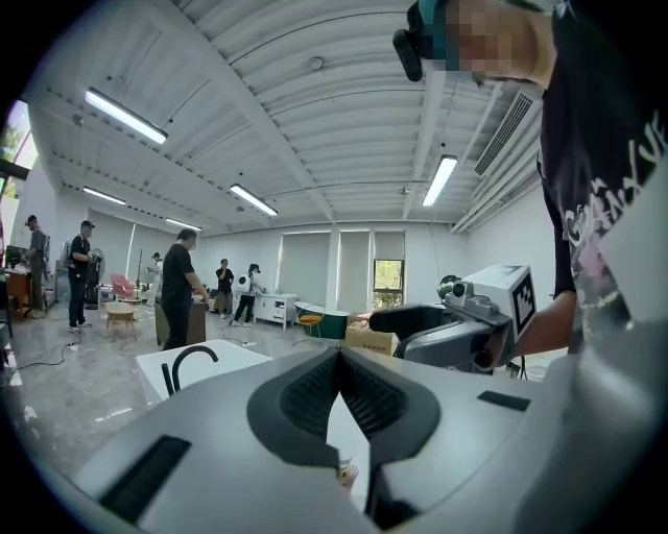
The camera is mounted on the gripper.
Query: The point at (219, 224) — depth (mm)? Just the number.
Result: 4433
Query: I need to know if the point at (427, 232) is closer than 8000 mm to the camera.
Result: yes
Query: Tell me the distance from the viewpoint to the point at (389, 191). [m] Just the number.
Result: 2.652
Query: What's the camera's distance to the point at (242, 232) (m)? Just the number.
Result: 4.668
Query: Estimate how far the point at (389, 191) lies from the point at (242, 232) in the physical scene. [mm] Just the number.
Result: 4503
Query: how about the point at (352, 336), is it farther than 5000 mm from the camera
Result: no
